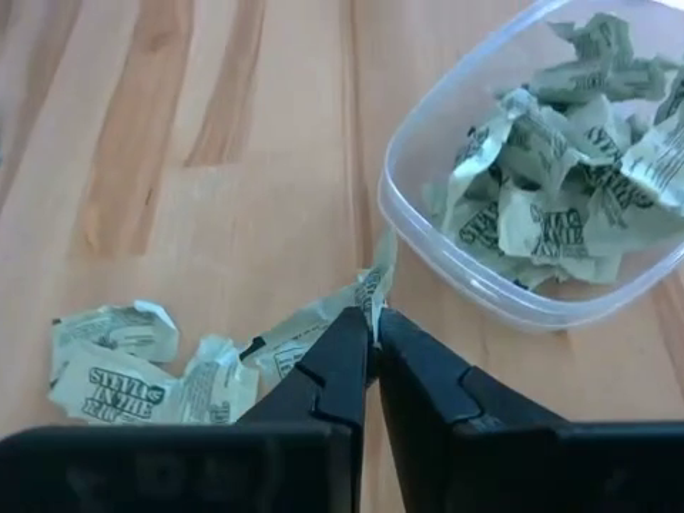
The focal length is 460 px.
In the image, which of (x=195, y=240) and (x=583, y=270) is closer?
(x=583, y=270)

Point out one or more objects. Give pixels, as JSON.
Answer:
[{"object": "clear tub", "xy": [567, 228]}]

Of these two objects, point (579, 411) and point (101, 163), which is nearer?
point (579, 411)

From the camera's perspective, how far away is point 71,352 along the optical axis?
184mm

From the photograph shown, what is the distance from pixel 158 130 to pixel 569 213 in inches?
7.97

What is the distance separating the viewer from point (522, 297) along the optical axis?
0.428ft

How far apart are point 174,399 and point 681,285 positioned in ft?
0.629

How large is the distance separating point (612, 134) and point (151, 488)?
16.5cm

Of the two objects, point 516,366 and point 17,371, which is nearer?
point 516,366

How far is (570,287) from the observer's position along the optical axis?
0.176 m

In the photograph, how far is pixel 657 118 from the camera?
0.515 feet

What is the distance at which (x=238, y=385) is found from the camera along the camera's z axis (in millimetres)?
169

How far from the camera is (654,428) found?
0.122 feet

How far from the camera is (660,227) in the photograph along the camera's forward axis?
151 mm

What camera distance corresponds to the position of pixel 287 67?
0.834 feet

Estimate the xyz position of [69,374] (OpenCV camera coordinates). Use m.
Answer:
(-0.106, 0.045, 0.177)

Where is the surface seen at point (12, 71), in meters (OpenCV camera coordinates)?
(-0.210, -0.117, 0.289)

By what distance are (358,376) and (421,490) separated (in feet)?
0.070
